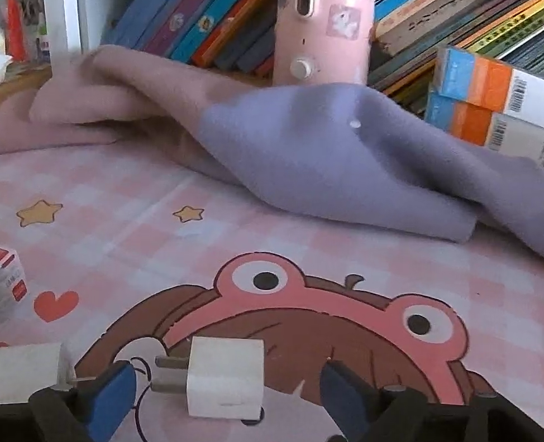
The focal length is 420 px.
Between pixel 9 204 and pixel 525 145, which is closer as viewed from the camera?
pixel 9 204

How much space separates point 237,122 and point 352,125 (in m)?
0.08

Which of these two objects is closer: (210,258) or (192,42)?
(210,258)

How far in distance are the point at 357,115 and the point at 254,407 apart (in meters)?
0.20

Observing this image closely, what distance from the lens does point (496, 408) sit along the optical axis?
2.90 inches

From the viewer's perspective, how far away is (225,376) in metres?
0.14

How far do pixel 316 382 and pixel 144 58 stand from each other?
0.30 metres

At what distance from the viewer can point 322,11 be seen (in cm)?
29.9

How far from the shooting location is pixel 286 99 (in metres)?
0.27

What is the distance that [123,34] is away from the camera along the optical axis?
476mm

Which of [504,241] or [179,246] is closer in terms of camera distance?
[179,246]

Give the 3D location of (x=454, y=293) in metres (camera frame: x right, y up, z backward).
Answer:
(0.109, -0.040, -0.227)

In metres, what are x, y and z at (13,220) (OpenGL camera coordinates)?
(-0.181, 0.004, -0.253)

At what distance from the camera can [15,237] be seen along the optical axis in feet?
0.78

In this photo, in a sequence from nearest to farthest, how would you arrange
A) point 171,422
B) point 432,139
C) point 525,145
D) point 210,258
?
1. point 171,422
2. point 210,258
3. point 432,139
4. point 525,145

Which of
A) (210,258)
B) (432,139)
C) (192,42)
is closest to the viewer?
(210,258)

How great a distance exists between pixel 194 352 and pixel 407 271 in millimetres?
145

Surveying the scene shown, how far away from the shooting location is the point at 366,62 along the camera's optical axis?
0.34m

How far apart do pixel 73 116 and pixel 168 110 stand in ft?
0.33

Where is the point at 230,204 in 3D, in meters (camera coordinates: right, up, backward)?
(-0.028, 0.011, -0.285)

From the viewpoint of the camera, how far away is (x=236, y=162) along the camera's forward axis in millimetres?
273

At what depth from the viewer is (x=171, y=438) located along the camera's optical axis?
14.1 cm

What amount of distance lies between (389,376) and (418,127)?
0.17 meters
